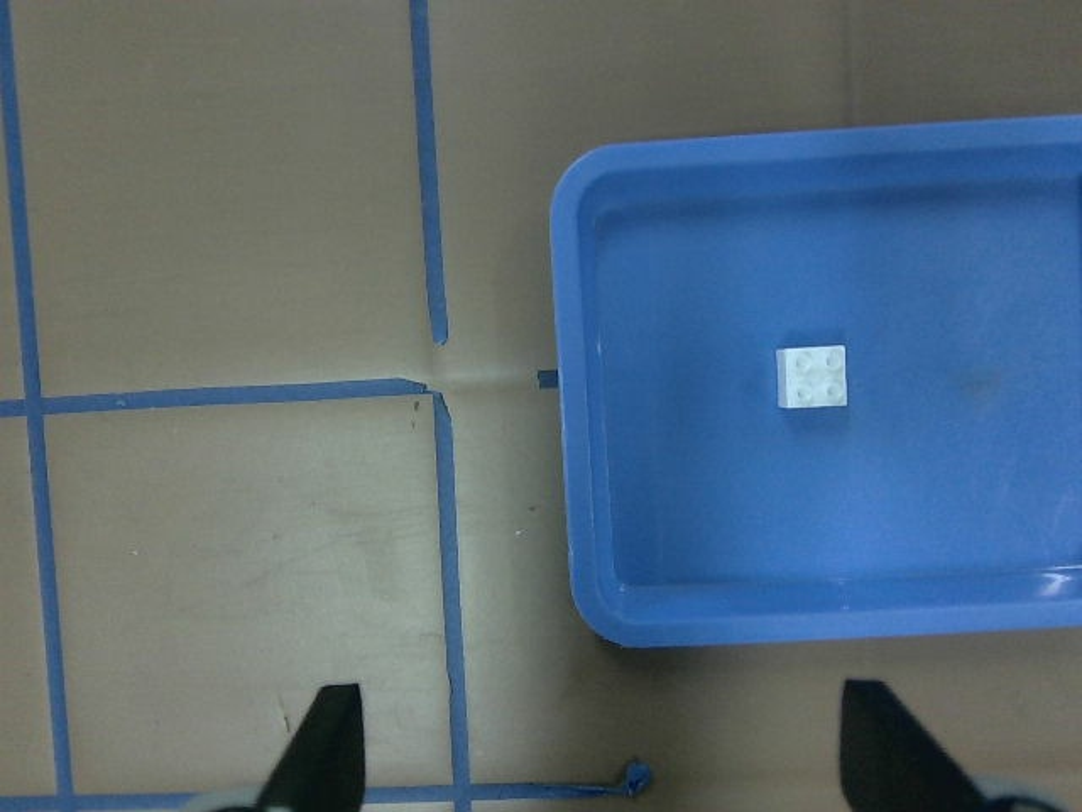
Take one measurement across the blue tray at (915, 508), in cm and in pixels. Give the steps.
Real size ≈ 27.4 cm
Edge pixels: (814, 131), (839, 637)
Apparent size = √((839 − 814)² + (637 − 131)²) = 507 px
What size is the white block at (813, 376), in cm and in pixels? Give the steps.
Real size ≈ 3.7 cm
Edge pixels: (778, 379), (844, 375)
Apparent size = √((844 − 778)² + (379 − 375)²) = 66 px
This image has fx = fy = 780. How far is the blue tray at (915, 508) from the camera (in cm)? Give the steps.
Distance = focal length × real size ÷ apparent size = 780 × 27.4 ÷ 507 = 42.2 cm
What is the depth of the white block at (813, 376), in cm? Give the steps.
Distance = focal length × real size ÷ apparent size = 780 × 3.7 ÷ 66 = 43.7 cm
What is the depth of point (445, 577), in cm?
46.2
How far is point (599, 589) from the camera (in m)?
0.44
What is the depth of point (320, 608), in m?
0.46
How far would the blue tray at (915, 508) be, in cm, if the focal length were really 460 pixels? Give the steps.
Distance = focal length × real size ÷ apparent size = 460 × 27.4 ÷ 507 = 24.9 cm
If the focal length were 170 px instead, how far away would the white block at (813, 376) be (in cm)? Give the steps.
Distance = focal length × real size ÷ apparent size = 170 × 3.7 ÷ 66 = 9.5 cm
